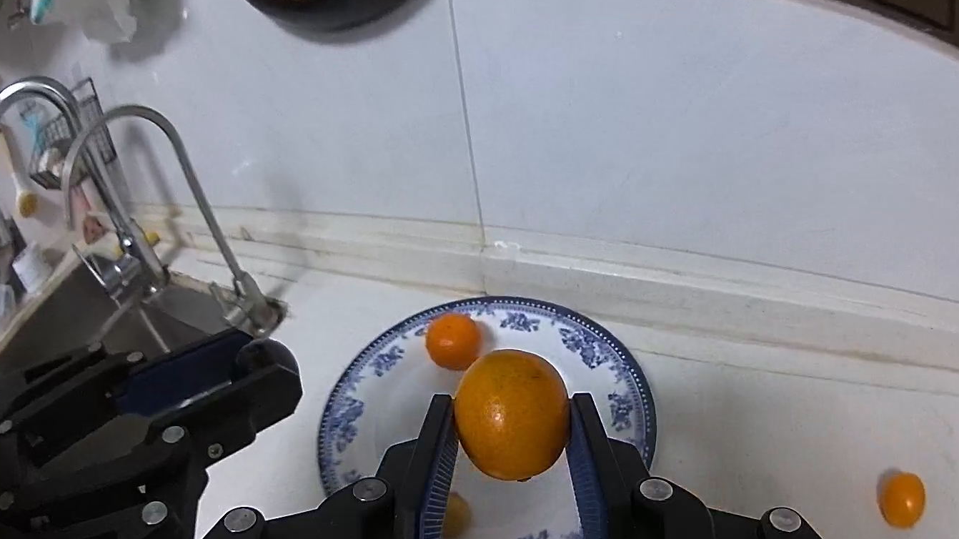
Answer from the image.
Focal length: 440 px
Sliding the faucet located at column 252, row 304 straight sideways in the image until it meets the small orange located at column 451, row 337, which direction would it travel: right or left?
right
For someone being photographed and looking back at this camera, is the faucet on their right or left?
right
